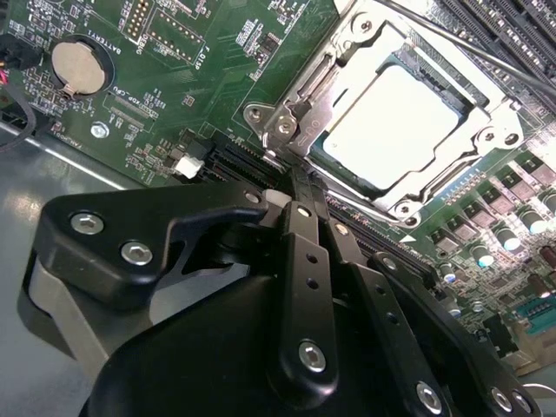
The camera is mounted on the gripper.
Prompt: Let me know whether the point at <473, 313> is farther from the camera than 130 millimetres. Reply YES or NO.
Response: YES

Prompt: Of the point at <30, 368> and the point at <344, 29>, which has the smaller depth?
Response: the point at <344, 29>

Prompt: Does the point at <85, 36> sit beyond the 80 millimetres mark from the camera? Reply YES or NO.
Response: YES

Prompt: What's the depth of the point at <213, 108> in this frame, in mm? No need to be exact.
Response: around 144 millimetres

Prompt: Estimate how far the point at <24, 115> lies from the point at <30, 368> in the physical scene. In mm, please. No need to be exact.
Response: around 194 millimetres

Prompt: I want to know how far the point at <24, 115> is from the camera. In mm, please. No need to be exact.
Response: around 141 millimetres

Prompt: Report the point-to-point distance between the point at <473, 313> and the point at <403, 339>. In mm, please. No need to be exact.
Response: around 169 millimetres

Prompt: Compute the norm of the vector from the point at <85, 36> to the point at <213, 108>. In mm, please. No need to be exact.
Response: around 53 millimetres

